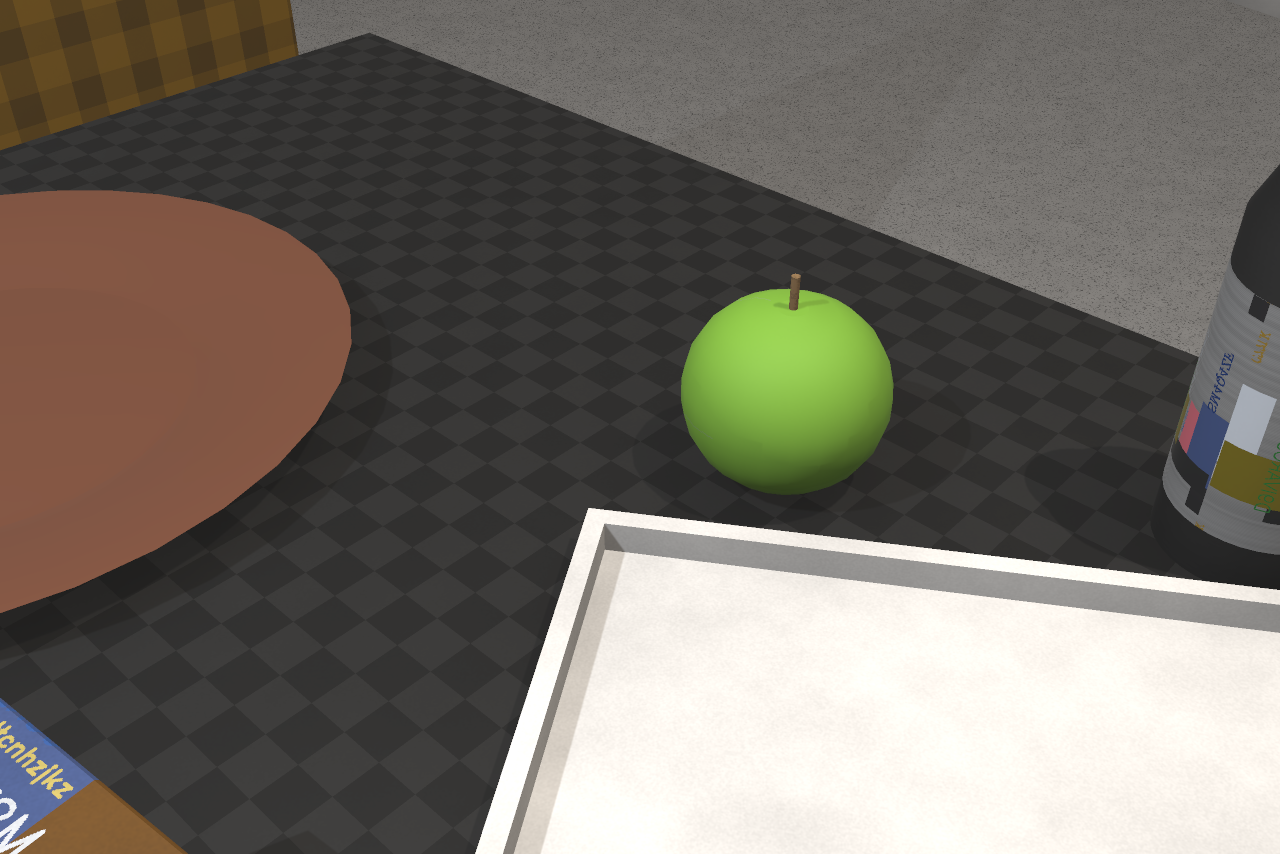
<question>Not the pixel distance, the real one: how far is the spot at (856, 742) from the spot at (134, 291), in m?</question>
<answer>~0.305 metres</answer>
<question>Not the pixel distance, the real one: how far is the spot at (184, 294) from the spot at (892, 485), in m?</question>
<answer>~0.254 metres</answer>
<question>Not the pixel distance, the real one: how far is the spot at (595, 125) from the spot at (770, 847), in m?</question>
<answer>~0.389 metres</answer>
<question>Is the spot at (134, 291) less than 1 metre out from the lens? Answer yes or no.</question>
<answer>yes</answer>
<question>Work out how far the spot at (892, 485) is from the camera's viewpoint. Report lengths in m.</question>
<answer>Its depth is about 0.383 metres.</answer>
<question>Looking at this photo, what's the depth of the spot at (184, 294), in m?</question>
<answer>Its depth is about 0.456 metres.</answer>
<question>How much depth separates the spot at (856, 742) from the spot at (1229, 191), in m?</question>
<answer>I'd say 2.288 metres.</answer>
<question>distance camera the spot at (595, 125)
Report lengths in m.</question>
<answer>0.591 metres, roughly.</answer>
